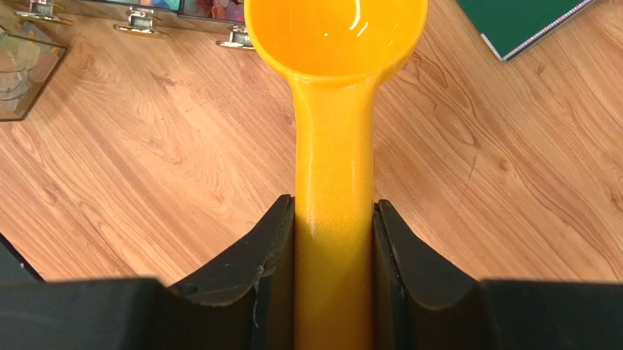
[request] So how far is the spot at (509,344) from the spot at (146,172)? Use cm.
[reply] ~39.1 cm
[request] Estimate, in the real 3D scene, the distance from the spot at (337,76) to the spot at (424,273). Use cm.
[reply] ~6.5 cm
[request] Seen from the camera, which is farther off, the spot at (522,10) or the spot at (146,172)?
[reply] The spot at (146,172)
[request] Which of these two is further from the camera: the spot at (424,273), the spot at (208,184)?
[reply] The spot at (208,184)
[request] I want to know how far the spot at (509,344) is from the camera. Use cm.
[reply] ~3.4 cm
